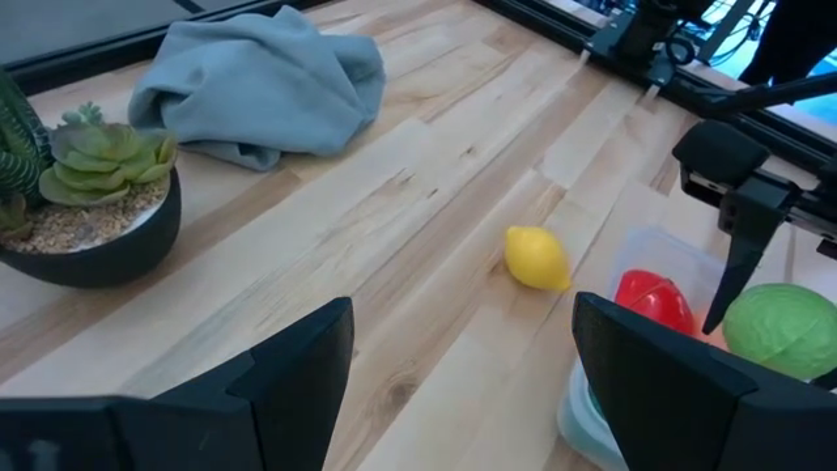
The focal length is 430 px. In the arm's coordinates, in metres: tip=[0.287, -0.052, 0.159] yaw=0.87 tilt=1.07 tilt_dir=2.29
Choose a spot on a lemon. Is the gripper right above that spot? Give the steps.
Lemon: at (536, 257)
Spot straight below the gripper: (362, 464)
Gap right in the picture ≈ 0.111 m
Gap up in the picture ≈ 0.137 m
Picture right, in the arm's axes = (cos(yaw), sin(yaw)) = (cos(0.87), sin(0.87)) = (0.645, 0.764)
Picture up, in the arm's axes = (-sin(yaw), cos(yaw)) = (-0.764, 0.645)
Move = gap right × picture right + gap up × picture up = 0.111 × (0.645, 0.764) + 0.137 × (-0.764, 0.645) = (-0.033, 0.173) m
New position = tip + move = (0.287, -0.052) + (-0.033, 0.173) = (0.254, 0.121) m
Distance to move = √((-0.033)² + 0.173²) = 0.176 m
Lined up (within 0.02 m)? 0.176 ≥ 0.02, so no
